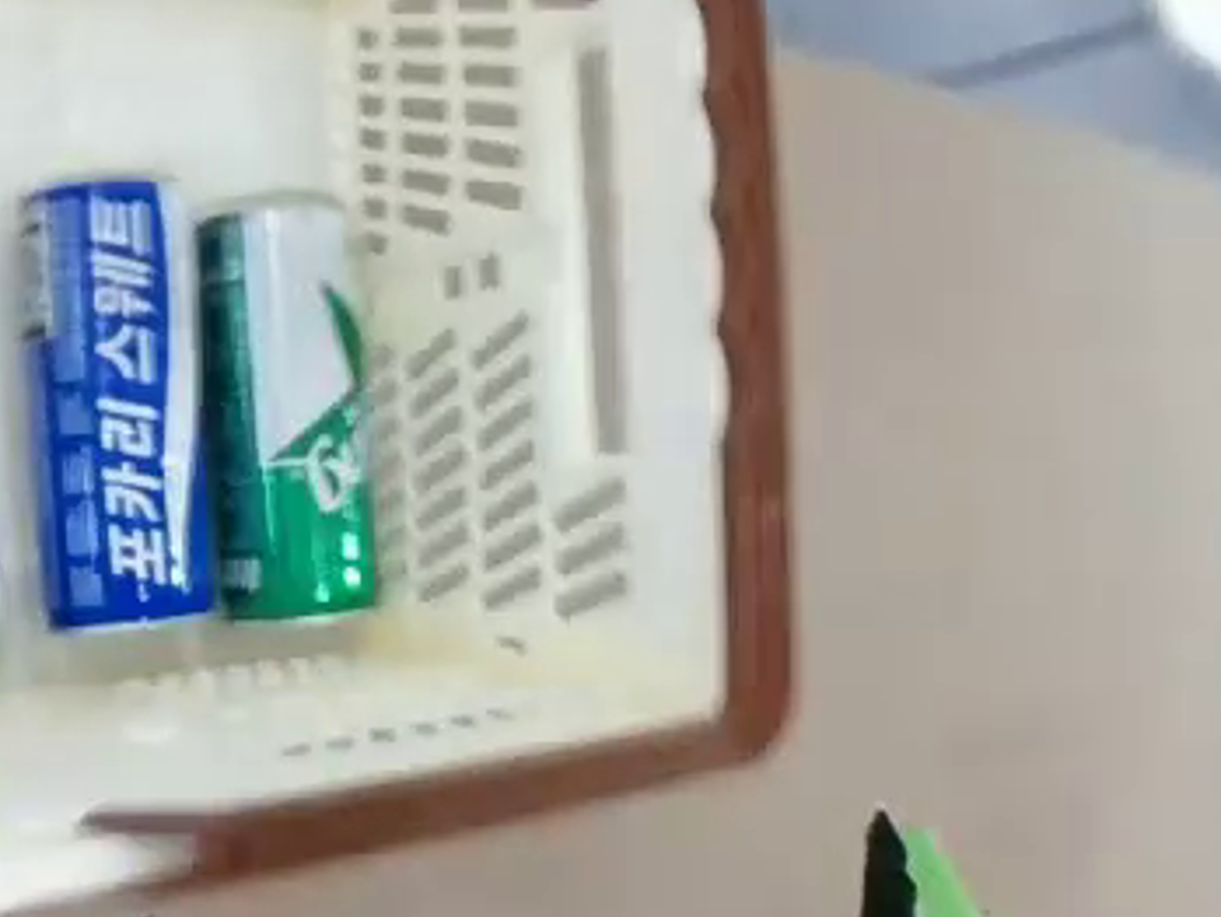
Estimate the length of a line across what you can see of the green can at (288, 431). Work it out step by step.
Real size ≈ 13.2 cm
Endpoints: (273, 196), (300, 619)
Apparent size = √((300 − 273)² + (619 − 196)²) = 424 px
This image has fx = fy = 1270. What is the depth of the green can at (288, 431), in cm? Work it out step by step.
Distance from the camera = focal length × real size / apparent size = 1270 × 13.2 / 424 = 39.5 cm
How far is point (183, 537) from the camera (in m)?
0.364
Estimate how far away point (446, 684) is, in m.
0.347
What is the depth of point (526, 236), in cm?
33.9
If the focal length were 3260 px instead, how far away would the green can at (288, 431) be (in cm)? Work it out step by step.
Distance from the camera = focal length × real size / apparent size = 3260 × 13.2 / 424 = 101.5 cm
